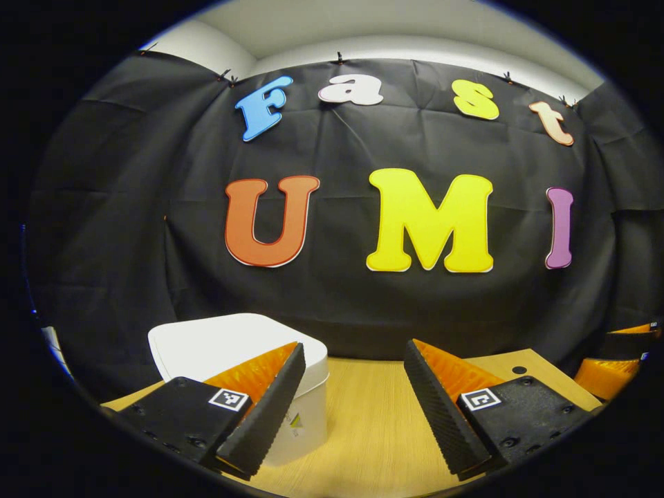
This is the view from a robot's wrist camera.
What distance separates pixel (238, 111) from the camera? 66.8 cm
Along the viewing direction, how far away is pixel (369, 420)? 33.2 cm
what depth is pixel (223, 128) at 66.2 cm
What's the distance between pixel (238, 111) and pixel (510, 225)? 106.2 cm
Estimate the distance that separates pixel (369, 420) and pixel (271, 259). 51.7 cm
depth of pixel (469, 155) 49.8 cm
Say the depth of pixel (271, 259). 58.6 cm
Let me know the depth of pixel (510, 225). 46.4 cm
